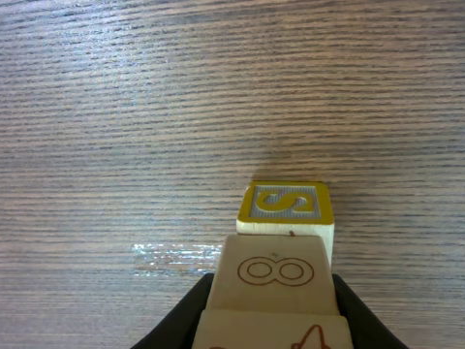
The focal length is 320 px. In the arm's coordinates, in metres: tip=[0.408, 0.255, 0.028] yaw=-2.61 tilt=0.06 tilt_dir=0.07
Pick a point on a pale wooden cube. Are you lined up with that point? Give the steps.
Pale wooden cube: pixel (275, 271)
Where the gripper would land: (277, 222)
Offset right in the picture ≈ 0.001 m
Offset up in the picture ≈ 0.014 m, after correcting for the viewing angle (in raw pixels, the point is below the landing spot)
Picture right, in the arm's axes = (cos(yaw), sin(yaw)) = (cos(-2.61), sin(-2.61)) = (-0.862, -0.507)
Picture up, in the arm's axes = (-sin(yaw), cos(yaw)) = (0.507, -0.862)
Move = offset right × picture right + offset up × picture up = 0.001 × (-0.862, -0.507) + 0.014 × (0.507, -0.862) = (0.006, -0.013) m
Target = tip + move = (0.408, 0.255) + (0.006, -0.013) = (0.414, 0.242) m
Distance to move = √(0.006² + (-0.013)²) = 0.014 m
Lined up (within 0.02 m)? 0.014 < 0.02, so yes
